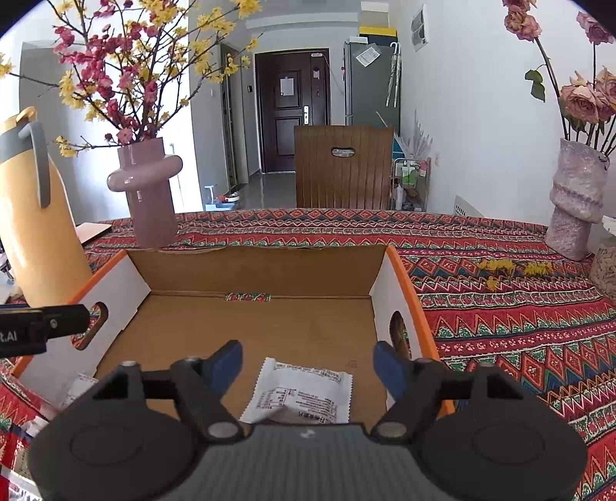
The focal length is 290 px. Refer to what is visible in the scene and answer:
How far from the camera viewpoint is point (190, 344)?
0.274 metres

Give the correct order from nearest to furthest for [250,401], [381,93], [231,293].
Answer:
[250,401]
[231,293]
[381,93]

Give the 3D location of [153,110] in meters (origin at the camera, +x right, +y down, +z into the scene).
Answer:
(-0.266, -0.287, 0.375)

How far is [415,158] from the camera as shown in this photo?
6.775 feet

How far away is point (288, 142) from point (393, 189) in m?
3.022

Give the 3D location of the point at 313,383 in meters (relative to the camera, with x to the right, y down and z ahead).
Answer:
(0.003, 0.077, 0.203)

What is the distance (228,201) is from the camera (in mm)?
2965

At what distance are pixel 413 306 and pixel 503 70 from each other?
1168mm

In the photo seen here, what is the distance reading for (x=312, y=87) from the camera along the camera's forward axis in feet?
12.341

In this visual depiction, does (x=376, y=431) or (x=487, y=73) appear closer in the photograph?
(x=376, y=431)

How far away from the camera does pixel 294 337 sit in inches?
11.08

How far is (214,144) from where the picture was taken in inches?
110.59

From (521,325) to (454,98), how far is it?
4.943 feet

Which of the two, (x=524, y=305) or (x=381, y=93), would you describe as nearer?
(x=524, y=305)

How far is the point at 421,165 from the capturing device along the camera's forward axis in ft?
5.887

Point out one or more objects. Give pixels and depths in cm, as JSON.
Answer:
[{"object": "cardboard box", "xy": [262, 270], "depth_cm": 31.9}]

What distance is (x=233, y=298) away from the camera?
0.337 metres

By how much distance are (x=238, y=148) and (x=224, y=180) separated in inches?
25.07
